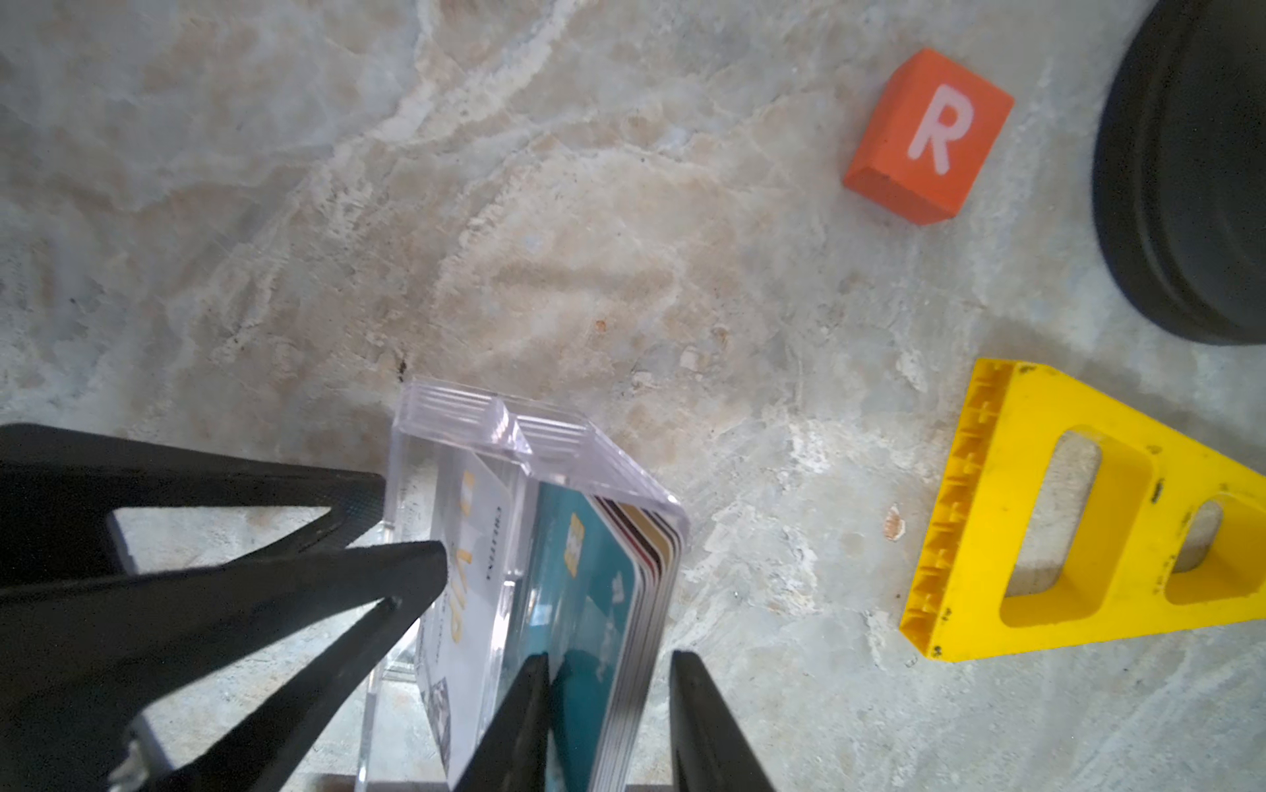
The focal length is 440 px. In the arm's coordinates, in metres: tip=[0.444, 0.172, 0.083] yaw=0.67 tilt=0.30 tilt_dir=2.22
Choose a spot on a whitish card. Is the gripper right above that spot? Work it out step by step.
Whitish card: at (473, 548)
Where the gripper would land: (606, 681)
Offset right in the picture ≈ -0.035 m
Offset up in the picture ≈ 0.017 m
Picture right, in the arm's axes = (cos(yaw), sin(yaw)) = (cos(0.67), sin(0.67)) = (0.784, 0.621)
Picture up, in the arm's axes = (-sin(yaw), cos(yaw)) = (-0.621, 0.784)
Move = offset right × picture right + offset up × picture up = -0.035 × (0.784, 0.621) + 0.017 × (-0.621, 0.784) = (-0.038, -0.008) m
New position = tip + move = (0.444, 0.172) + (-0.038, -0.008) = (0.406, 0.164) m
Length of the move = √((-0.038)² + (-0.008)²) = 0.039 m
Lined up (within 0.02 m)? 0.039 ≥ 0.02, so no
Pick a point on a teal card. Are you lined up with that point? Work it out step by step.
Teal card: at (597, 596)
Where the gripper would land: (606, 681)
Offset right in the picture ≈ -0.002 m
Offset up in the picture ≈ 0.022 m
Picture right, in the arm's axes = (cos(yaw), sin(yaw)) = (cos(0.67), sin(0.67)) = (0.784, 0.621)
Picture up, in the arm's axes = (-sin(yaw), cos(yaw)) = (-0.621, 0.784)
Move = offset right × picture right + offset up × picture up = -0.002 × (0.784, 0.621) + 0.022 × (-0.621, 0.784) = (-0.015, 0.016) m
New position = tip + move = (0.444, 0.172) + (-0.015, 0.016) = (0.429, 0.188) m
Length of the move = √((-0.015)² + 0.016²) = 0.022 m
Lined up (within 0.02 m)? 0.022 ≥ 0.02, so no
